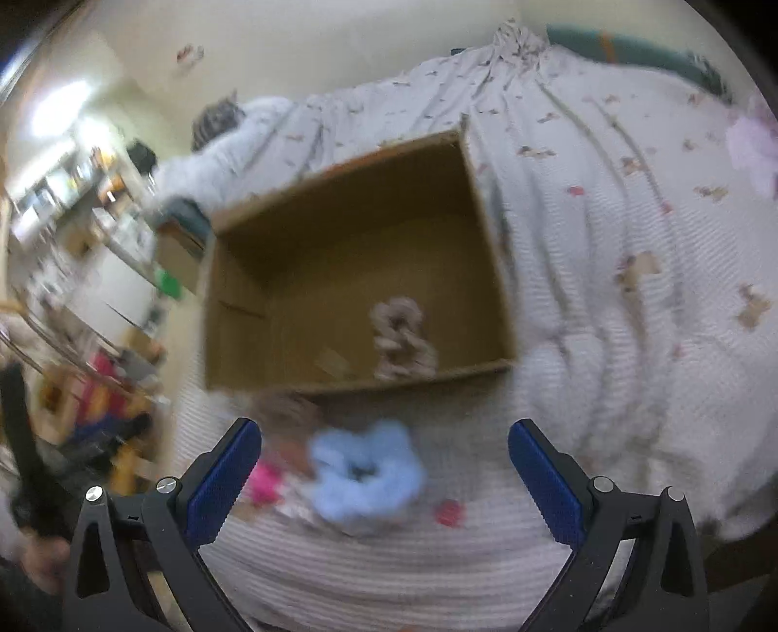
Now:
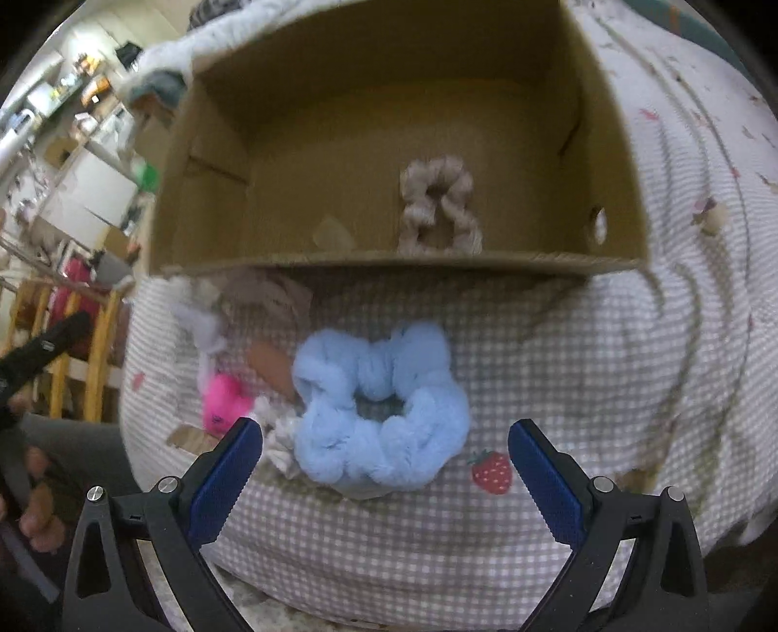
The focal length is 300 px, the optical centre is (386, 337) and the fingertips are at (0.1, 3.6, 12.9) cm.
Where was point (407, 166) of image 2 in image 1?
[377, 304]
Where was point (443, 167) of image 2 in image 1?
[400, 305]
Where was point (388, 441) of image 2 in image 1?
[370, 492]
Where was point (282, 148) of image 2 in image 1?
[289, 291]
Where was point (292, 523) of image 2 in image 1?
[314, 559]
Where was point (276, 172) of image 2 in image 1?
[287, 311]
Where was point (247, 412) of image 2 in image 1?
[281, 485]
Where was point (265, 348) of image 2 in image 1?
[291, 443]
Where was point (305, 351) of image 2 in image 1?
[317, 443]
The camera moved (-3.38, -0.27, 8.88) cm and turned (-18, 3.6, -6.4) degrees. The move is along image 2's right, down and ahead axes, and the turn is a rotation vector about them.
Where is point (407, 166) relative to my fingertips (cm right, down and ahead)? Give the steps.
Match in image 1: (377, 304)
Lens distortion: significant, but it mostly cancels in the depth
Corrected for the turn = (377, 304) rotated by (18, -3.6, 6.4) degrees = (366, 200)
Parallax in x = 366 - 407 = -41 px
Pixels from centre = 366 - 386 = -20 px
Depth = (focal length · move right - pixels from centre · move ahead) / parallax = (300 · (-3.38) - (-20) · 8.88) / (-41) = (-1014 - (-177.6)) / (-41) = -836.4 / (-41) = 20.4 cm
Right of the camera ≈ 1.6 cm
Down from the camera ≈ -13.2 cm
Offset = (right, down, depth) - fingertips = (1.6, -13.2, 20.4) - (0.1, 3.6, 12.9) = (1.5, -16.8, 7.5) cm
Between the fingers? no
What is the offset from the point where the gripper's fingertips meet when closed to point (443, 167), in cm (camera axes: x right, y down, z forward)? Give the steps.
Match in image 1: (400, 305)
Lens distortion: too large to triangulate
Depth by eye ≈ 17.7 cm
Right of the camera ≈ 3.9 cm
Down from the camera ≈ -11.5 cm
Offset = (right, down, depth) - fingertips = (3.9, -11.5, 17.7) - (0.1, 3.6, 12.9) = (3.8, -15.1, 4.8) cm
Between the fingers? no
